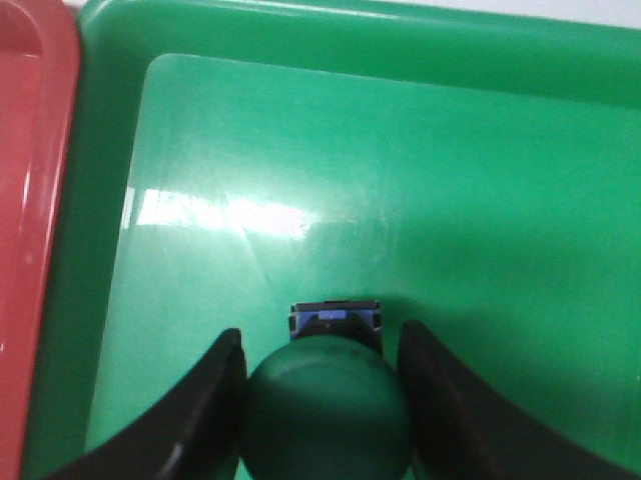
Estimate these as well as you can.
Q: Looking at this photo, what's the depth of point (65,66)?
A: 18.0 centimetres
Q: Is point (558,85) more distant from the camera than 40 centimetres?
A: no
Q: Can you tell if point (631,231) is more than 9 centimetres away from the camera?
A: yes
Q: Work out how far point (527,394) is from the camera's viewpoint.
A: 19.3 centimetres
Q: Say the depth of point (146,48).
A: 20.2 centimetres
Q: Would you say point (621,427) sits under 38 centimetres away from the camera?
A: yes
Q: please estimate depth for point (162,111)
A: 20.9 centimetres
